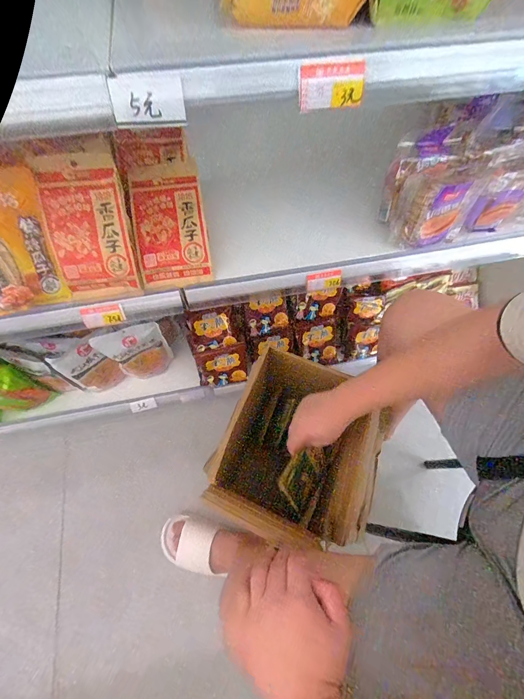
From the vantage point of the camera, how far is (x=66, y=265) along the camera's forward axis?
0.54 metres

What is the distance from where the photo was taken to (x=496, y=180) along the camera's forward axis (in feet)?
1.92

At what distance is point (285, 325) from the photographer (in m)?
0.92

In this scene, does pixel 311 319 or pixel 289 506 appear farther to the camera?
pixel 311 319

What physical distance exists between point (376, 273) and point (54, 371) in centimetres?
78.9

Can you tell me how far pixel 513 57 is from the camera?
1.223 ft

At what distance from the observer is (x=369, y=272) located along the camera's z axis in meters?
0.66

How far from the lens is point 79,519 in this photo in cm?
98.7

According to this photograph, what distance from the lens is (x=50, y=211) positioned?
1.674 feet

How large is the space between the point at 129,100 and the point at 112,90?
1.6cm

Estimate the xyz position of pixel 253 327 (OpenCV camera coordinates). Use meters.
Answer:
(-0.025, -0.062, 0.900)

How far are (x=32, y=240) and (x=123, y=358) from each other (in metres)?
0.36

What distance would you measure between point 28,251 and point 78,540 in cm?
88.7

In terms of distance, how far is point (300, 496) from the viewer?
0.59 m

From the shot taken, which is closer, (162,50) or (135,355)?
(162,50)

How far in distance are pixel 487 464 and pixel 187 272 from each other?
1.916 ft

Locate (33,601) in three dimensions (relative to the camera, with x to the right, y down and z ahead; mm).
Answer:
(-675, 744, 925)

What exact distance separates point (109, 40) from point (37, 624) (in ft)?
4.65

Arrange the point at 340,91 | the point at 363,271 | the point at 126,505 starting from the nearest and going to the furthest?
the point at 340,91 → the point at 363,271 → the point at 126,505

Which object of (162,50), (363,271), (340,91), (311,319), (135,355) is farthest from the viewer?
(311,319)

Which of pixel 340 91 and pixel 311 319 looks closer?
pixel 340 91

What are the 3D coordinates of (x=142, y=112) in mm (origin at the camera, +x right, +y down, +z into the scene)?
(-120, -240, 317)

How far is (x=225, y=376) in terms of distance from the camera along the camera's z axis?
913 mm
